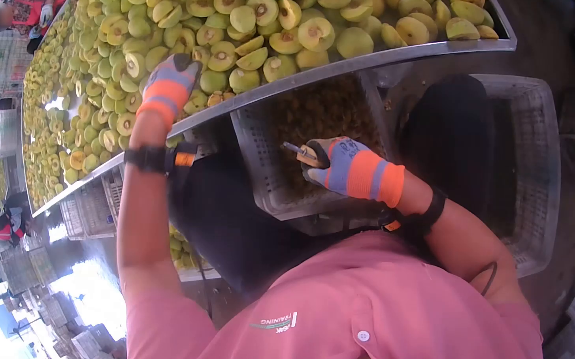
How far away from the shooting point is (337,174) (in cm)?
31.0

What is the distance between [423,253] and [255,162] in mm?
456

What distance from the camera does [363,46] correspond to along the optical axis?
0.336 m

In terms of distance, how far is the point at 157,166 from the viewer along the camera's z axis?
0.965 feet

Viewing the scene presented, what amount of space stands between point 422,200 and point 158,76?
1.296ft

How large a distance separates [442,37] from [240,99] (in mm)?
378

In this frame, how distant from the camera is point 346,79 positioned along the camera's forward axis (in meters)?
0.704

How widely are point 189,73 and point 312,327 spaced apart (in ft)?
1.195

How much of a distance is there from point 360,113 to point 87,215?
1405mm

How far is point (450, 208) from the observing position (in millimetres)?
263

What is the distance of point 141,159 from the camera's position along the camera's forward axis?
0.274 metres

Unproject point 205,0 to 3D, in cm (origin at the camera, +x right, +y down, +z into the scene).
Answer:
(-14.4, -35.4, 36.0)

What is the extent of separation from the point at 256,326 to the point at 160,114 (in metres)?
0.286

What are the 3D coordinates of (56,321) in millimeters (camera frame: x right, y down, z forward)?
(-4395, 2718, 2412)

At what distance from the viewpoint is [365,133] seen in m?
0.743

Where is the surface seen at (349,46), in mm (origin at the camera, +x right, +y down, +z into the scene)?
(103, -211, 336)

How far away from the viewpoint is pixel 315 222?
86.8cm

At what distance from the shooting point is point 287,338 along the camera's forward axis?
0.191 meters
